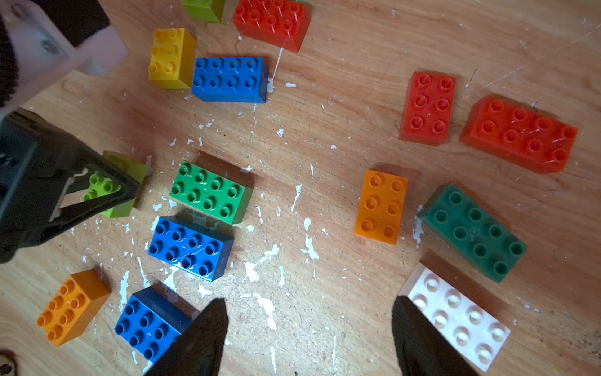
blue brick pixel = (x=151, y=327)
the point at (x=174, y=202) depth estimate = 0.240 m
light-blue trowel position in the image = no light-blue trowel in view
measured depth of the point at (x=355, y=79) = 0.212 m
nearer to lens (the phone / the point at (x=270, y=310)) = phone not visible
